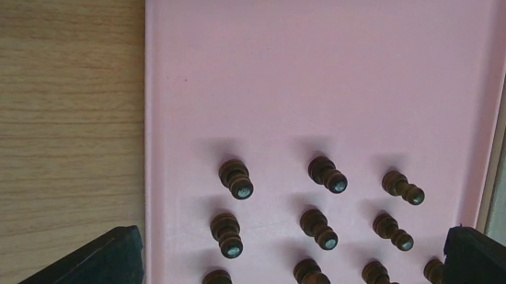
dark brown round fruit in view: False.
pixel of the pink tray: x=322, y=35
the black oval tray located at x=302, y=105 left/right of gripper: Black oval tray not visible.
